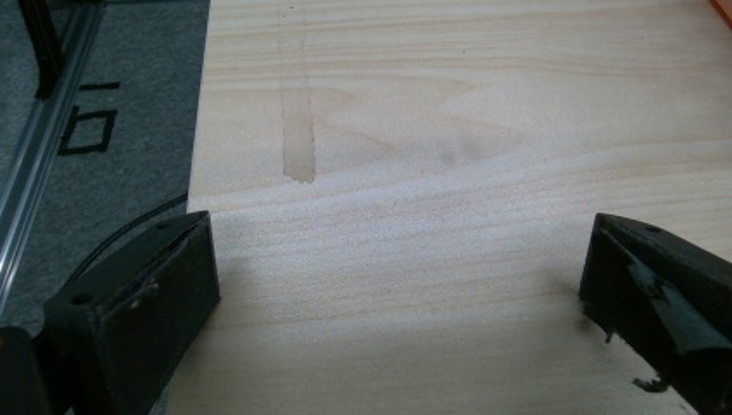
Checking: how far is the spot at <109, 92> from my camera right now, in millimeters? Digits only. 925
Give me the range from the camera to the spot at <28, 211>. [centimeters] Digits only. 78.8
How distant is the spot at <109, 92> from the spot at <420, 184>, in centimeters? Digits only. 108.2
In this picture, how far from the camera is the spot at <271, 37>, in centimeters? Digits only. 13.4
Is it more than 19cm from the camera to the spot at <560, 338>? no
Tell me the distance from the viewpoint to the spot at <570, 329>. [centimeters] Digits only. 9.3
